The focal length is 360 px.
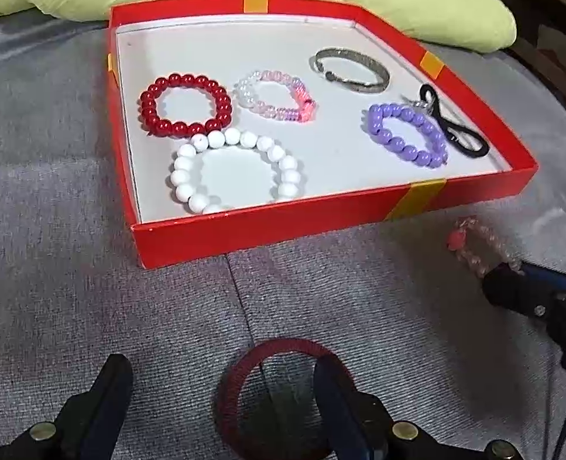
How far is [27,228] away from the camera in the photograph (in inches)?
5.66

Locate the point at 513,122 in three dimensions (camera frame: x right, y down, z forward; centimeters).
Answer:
(25.9, -12.3, 32.8)

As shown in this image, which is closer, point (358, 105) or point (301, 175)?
point (301, 175)

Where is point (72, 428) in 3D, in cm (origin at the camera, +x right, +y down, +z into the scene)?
(-4.9, 4.7, 6.5)

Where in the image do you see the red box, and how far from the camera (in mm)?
(280, 225), 152 mm

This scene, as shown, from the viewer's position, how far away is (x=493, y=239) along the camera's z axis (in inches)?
7.63

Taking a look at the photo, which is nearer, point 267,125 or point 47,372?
point 47,372

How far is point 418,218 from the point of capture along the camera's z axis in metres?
0.190

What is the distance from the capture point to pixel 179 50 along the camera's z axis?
259 millimetres

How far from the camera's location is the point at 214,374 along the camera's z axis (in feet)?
0.402

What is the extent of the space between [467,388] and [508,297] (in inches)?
2.00

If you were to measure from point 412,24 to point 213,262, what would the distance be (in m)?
0.404

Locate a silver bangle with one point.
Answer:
(350, 69)

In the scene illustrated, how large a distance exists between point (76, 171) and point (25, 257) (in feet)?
0.194

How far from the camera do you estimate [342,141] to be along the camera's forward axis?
212mm

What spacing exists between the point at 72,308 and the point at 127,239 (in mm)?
41

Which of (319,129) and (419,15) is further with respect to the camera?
(419,15)

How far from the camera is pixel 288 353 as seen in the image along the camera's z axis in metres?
0.133

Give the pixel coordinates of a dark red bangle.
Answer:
[228, 412]

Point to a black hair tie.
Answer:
(455,131)

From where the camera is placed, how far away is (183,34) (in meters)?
0.279
